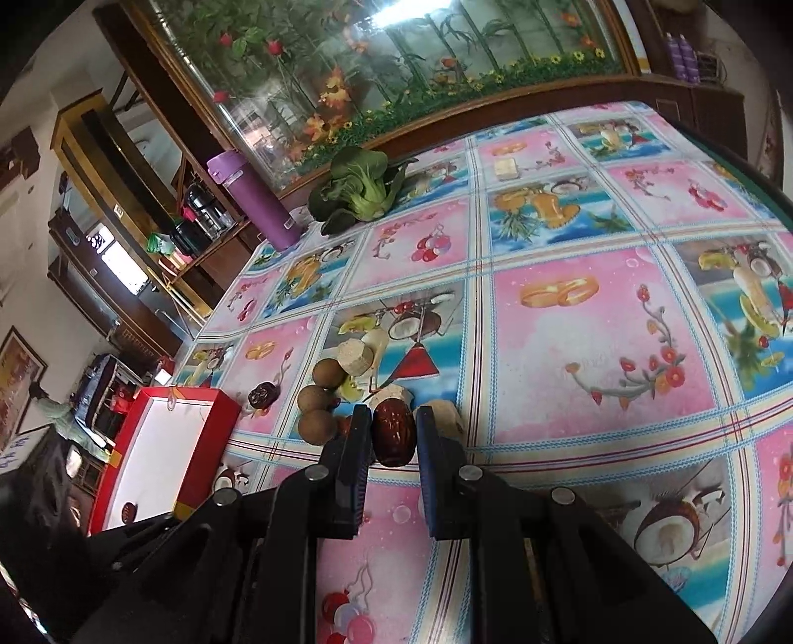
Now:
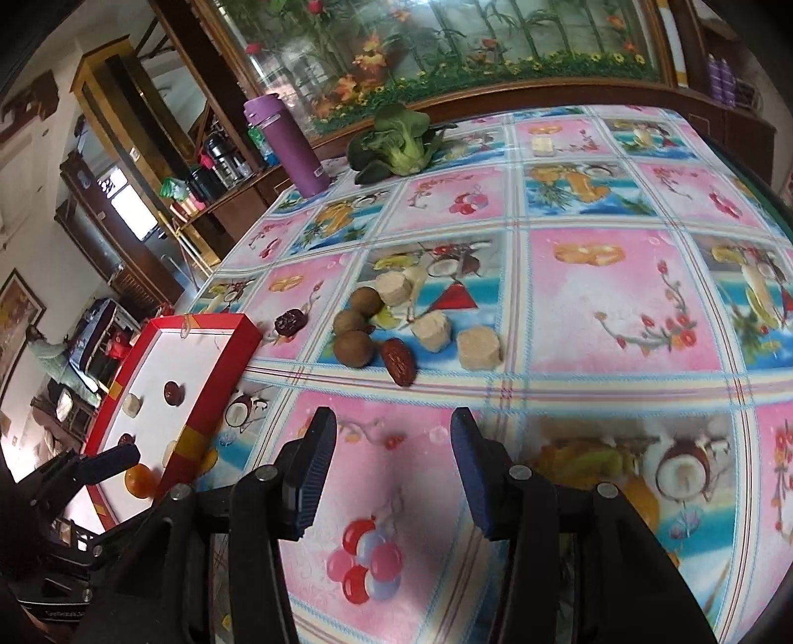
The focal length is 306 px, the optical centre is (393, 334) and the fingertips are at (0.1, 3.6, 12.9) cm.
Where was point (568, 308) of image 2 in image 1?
[536, 363]
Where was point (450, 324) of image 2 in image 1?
[409, 396]
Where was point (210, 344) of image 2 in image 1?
[196, 415]
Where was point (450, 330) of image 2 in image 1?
[410, 403]
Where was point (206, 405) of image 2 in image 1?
[193, 481]
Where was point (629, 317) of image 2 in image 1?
[606, 363]
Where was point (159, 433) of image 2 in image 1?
[158, 502]
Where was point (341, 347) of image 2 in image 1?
[303, 430]
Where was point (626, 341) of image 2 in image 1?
[602, 394]
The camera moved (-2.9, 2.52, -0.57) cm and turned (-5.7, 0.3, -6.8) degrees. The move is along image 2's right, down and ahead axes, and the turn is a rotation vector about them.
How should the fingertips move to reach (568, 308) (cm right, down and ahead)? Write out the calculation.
In image 1: (536, 363)
Lens distortion: too large to triangulate
Depth by eye ≈ 16.0 cm
Right of the camera ≈ 10.4 cm
Down from the camera ≈ -1.6 cm
Offset = (right, down, depth) - fingertips = (10.4, -1.6, 16.0) - (0.1, 3.6, 12.9) = (10.3, -5.2, 3.1) cm
Between the fingers? no
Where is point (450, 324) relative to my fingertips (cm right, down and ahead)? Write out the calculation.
In image 1: (409, 396)
Lens distortion: small
Without the rotation = (409, 396) rotated by (5.7, -0.3, 6.8) degrees = (402, 366)
Shift in x = 402 - 450 = -48 px
Pixels from centre = 402 - 393 = 9 px
Depth = (focal length * move right - pixels from centre * move ahead) / shift = (306 * (-2.9) - 9 * (-0.57)) / (-48) = (-887.4 - (-5.13)) / (-48) = -882.27 / (-48) = 18.4 cm
Right of the camera = (x - centre x) * depth / focal length = (450 - 393) * 18.4 / 306 = 3.4 cm
Down from the camera = (y - centre y) * depth / focal length = (324 - 334) * 18.4 / 306 = -0.6 cm
Offset = (right, down, depth) - fingertips = (3.4, -0.6, 18.4) - (0.1, 3.6, 12.9) = (3.3, -4.2, 5.5) cm
Between the fingers? no
